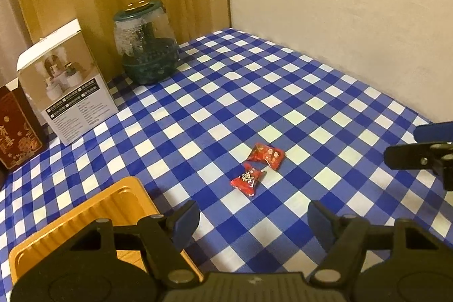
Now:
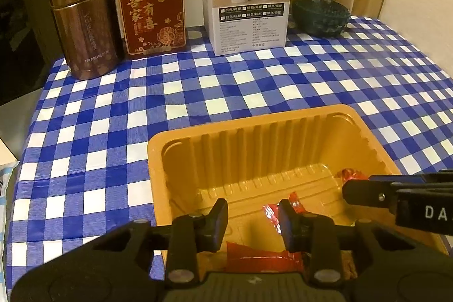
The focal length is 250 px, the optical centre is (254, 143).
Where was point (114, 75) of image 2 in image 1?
[4, 191]
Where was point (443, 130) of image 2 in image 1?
[291, 135]
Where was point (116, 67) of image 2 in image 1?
[4, 183]
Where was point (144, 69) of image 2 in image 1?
[20, 179]
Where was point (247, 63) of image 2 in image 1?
[85, 146]
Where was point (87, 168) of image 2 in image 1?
[3, 275]
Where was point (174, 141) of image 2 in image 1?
[19, 253]
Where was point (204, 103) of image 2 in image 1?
[56, 200]
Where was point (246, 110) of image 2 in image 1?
[83, 197]
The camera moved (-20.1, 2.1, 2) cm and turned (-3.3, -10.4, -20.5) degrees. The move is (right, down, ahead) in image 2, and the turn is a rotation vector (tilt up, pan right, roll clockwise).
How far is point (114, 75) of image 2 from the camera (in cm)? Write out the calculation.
Match in image 1: (4, 191)
Lens distortion: too large to triangulate
Depth by eye: about 36.5 cm
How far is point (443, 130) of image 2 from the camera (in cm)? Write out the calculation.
Match in image 1: (291, 135)
Lens distortion: too large to triangulate
Depth by eye: about 34.1 cm
